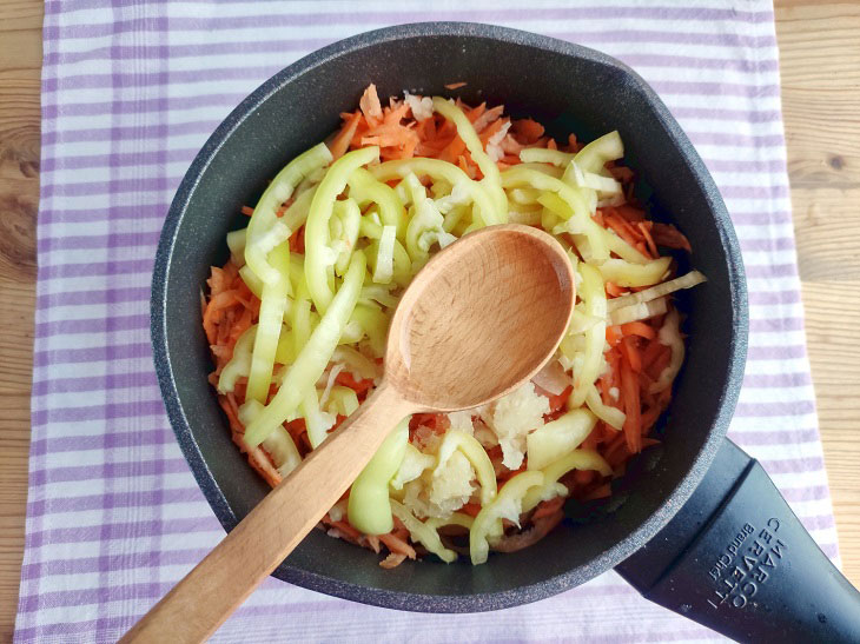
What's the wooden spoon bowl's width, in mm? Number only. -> 61
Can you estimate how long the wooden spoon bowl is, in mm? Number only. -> 87
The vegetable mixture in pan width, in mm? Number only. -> 193
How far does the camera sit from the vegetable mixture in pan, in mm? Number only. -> 462
